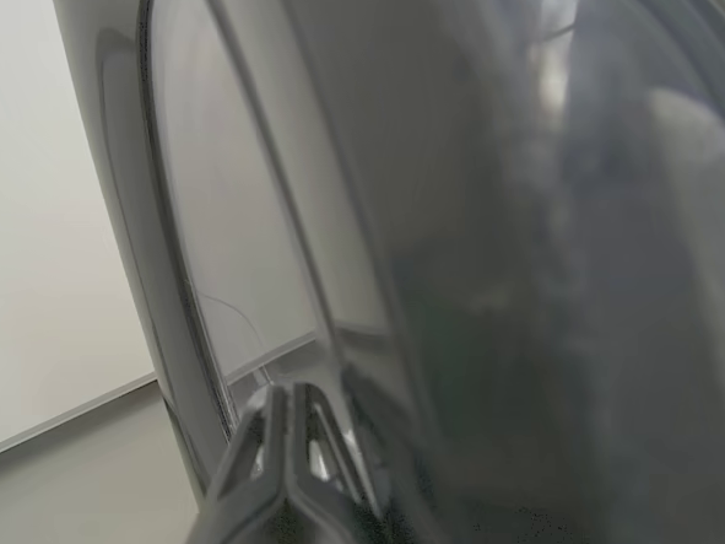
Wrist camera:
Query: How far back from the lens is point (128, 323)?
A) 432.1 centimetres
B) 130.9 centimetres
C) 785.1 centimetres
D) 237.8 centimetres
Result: B
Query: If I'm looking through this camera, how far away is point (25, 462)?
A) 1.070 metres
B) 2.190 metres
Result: A
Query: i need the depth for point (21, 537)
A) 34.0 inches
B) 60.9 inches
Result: A
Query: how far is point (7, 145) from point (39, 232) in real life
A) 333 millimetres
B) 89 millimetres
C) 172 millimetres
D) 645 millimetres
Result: C
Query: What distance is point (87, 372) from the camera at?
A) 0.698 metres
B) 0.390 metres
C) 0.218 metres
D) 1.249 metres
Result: D
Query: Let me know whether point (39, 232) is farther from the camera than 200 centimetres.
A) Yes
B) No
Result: B
